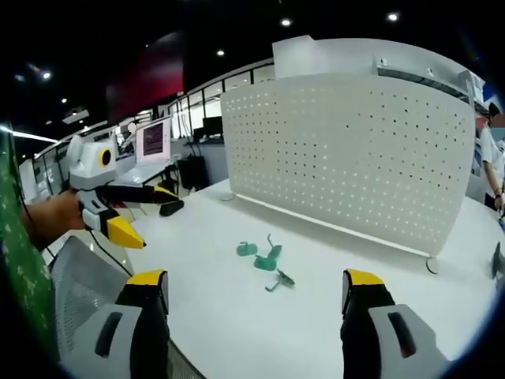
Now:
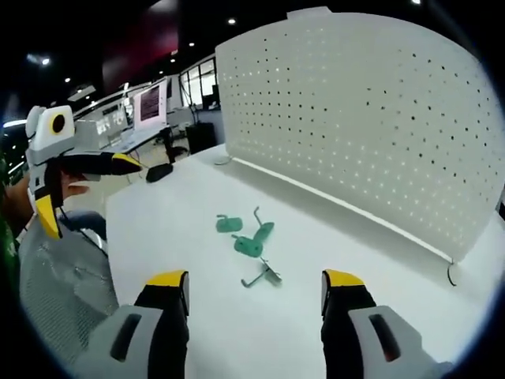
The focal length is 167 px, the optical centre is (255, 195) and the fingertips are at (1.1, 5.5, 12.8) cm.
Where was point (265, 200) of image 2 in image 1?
[272, 229]
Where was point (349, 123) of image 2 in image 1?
[336, 156]
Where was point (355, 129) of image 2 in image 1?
[343, 160]
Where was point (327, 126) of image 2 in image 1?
[318, 161]
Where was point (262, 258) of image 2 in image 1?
[278, 270]
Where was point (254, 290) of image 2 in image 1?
[275, 294]
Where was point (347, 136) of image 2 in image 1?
[336, 166]
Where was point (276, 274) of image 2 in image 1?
[291, 279]
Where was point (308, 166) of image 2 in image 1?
[302, 195]
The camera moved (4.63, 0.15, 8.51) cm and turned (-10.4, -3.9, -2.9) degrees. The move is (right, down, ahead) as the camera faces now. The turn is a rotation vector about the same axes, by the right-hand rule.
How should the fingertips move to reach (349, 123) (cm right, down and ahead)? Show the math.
In image 1: (336, 156)
Lens distortion: too large to triangulate
Estimated depth ≈ 22.5 cm
Right of the camera ≈ 15.5 cm
Down from the camera ≈ -11.8 cm
From the fingertips = (right, down, depth) - fingertips = (15.5, -11.8, 22.5) - (1.1, 5.5, 12.8) = (14.4, -17.3, 9.7) cm
Is that point where the fingertips would close? no
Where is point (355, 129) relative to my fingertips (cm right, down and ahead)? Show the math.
In image 1: (343, 160)
Lens distortion: too large to triangulate
Estimated depth ≈ 22.2 cm
Right of the camera ≈ 16.4 cm
Down from the camera ≈ -10.7 cm
From the fingertips = (right, down, depth) - fingertips = (16.4, -10.7, 22.2) - (1.1, 5.5, 12.8) = (15.3, -16.2, 9.4) cm
Is that point where the fingertips would close? no
